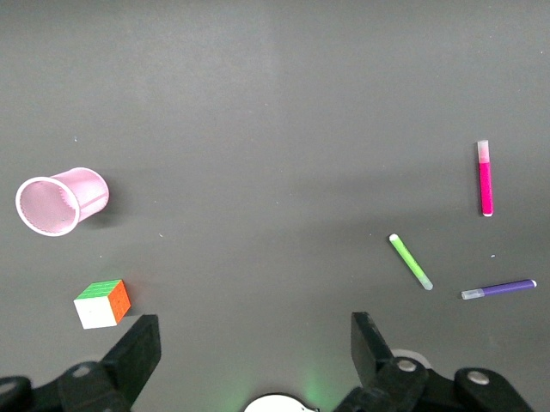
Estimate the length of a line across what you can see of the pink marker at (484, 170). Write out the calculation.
Actual size ≈ 13.0 cm
Opposite edges: (482, 141), (488, 215)
Size in pixels = sqrt((488 - 482)^2 + (215 - 141)^2) = 74 px
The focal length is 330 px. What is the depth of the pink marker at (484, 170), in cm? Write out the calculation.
Distance = focal length * actual size / size in pixels = 330 * 13.0 / 74 = 58.0 cm
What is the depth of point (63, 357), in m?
0.675
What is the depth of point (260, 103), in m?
0.526
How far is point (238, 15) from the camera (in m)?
0.488
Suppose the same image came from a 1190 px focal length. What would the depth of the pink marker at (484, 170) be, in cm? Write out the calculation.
Distance = focal length * actual size / size in pixels = 1190 * 13.0 / 74 = 209.1 cm
